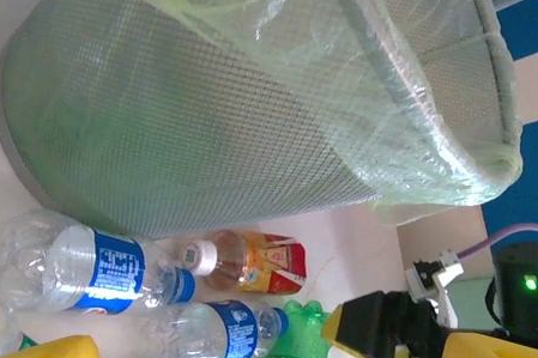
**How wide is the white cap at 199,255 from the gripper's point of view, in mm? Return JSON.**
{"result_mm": 31}

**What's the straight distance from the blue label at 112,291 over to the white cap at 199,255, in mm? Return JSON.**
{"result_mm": 102}

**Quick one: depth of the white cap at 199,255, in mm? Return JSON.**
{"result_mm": 397}

